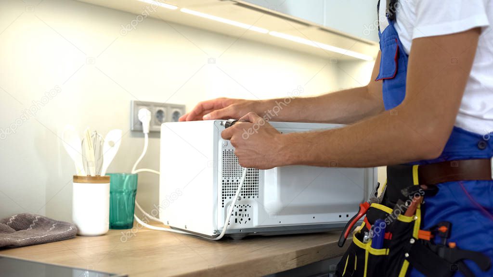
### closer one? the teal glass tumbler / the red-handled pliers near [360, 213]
the red-handled pliers

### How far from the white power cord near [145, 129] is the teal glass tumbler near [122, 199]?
about 0.7 ft

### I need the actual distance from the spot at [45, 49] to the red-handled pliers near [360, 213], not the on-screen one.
about 2.8 ft

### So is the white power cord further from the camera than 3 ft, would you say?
yep

